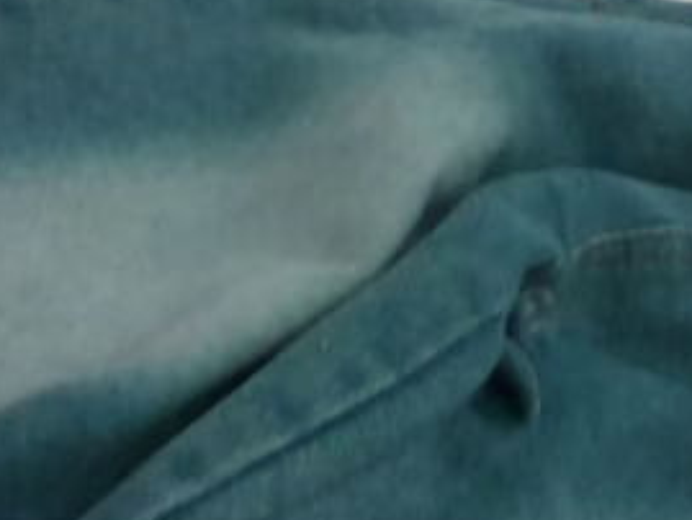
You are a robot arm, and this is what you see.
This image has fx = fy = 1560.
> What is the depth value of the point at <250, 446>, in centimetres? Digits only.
27.3
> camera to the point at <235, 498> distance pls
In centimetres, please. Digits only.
26.3
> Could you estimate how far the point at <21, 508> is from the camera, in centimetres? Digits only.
26.1
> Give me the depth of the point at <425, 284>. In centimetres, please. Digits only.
32.0
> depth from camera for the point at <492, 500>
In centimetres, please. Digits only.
32.6
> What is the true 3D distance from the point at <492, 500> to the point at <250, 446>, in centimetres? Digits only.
7.3
